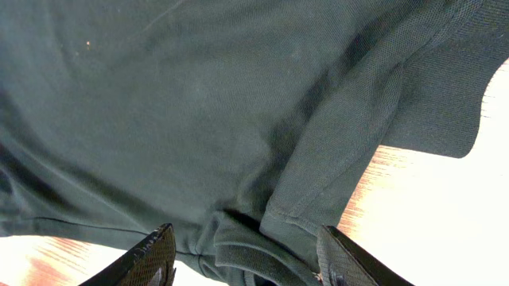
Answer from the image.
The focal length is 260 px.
How far across, left or right, is the garment at 200,114 from the jaws? I need it in centimeters. Answer: left by 4.5
From where this photo was taken, how far away is the garment at 200,114? I need it in centimeters. Number only. Answer: 22.4
